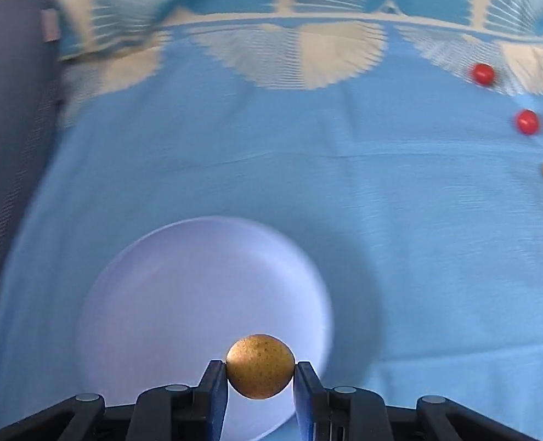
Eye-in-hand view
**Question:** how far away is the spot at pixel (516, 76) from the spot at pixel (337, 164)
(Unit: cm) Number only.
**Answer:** 31.8

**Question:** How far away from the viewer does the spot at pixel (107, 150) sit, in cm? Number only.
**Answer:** 44.4

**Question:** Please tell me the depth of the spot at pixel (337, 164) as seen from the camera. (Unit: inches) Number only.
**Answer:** 16.3

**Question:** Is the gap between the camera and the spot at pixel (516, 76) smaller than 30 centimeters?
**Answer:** nope

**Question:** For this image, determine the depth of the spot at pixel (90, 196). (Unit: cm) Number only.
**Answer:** 41.2

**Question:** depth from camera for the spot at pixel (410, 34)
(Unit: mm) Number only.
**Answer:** 533

